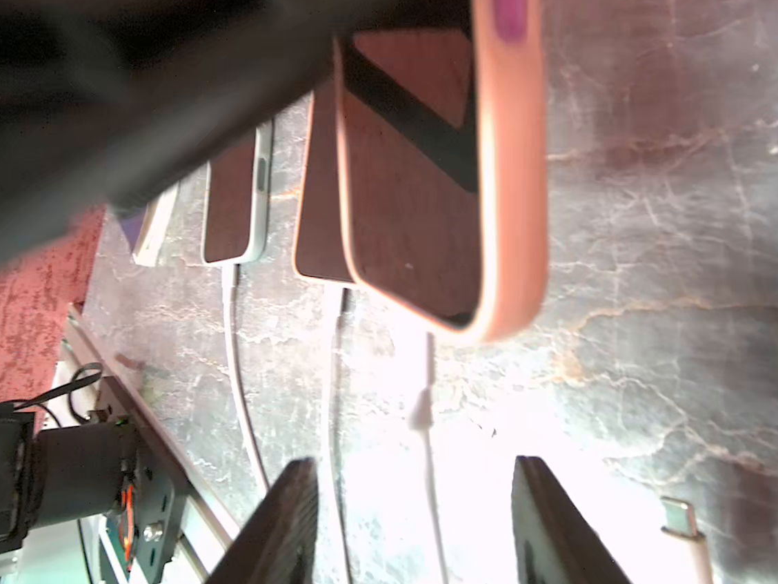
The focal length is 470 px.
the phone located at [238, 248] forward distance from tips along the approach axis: 20.7 centimetres
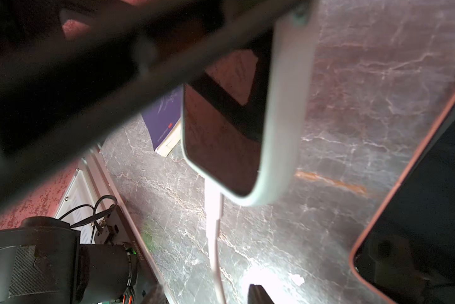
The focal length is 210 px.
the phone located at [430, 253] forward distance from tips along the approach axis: 2.8 centimetres
